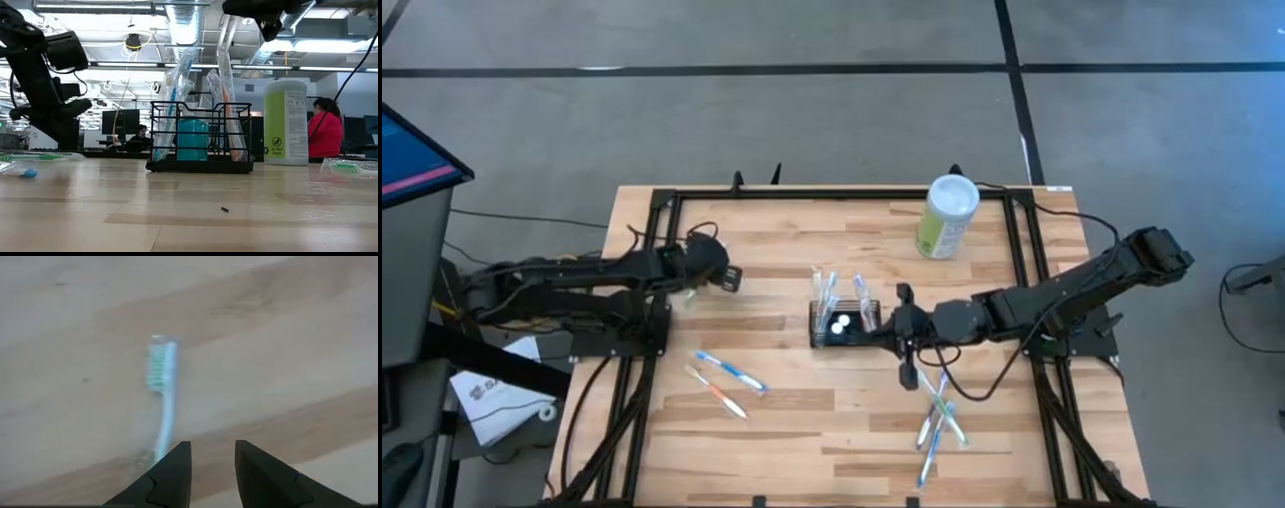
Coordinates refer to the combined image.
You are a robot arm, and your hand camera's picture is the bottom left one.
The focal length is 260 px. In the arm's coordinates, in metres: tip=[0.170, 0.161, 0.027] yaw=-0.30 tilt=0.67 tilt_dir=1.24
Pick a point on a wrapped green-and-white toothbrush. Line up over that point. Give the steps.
Wrapped green-and-white toothbrush: at (163, 389)
Going straight down, the gripper lands at: (208, 462)
Offset right in the picture ≈ -0.027 m
Offset up in the picture ≈ 0.042 m
Picture right, in the arm's axes = (cos(yaw), sin(yaw)) = (cos(-0.30), sin(-0.30)) = (0.955, -0.296)
Picture up, in the arm's axes = (-sin(yaw), cos(yaw)) = (0.296, 0.955)
Move = offset right × picture right + offset up × picture up = -0.027 × (0.955, -0.296) + 0.042 × (0.296, 0.955) = (-0.013, 0.048) m
New position = tip + move = (0.170, 0.161) + (-0.013, 0.048) = (0.157, 0.209) m
Distance to move = √((-0.013)² + 0.048²) = 0.050 m
Already lined up (within 0.02 m)? 0.050 ≥ 0.02, so no
